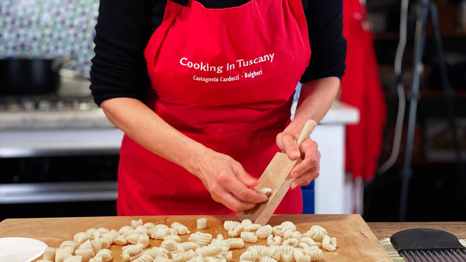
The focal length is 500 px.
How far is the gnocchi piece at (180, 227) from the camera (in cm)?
95.7
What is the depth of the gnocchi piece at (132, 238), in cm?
90.2
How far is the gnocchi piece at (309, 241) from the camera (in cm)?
89.8
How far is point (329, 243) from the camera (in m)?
0.90
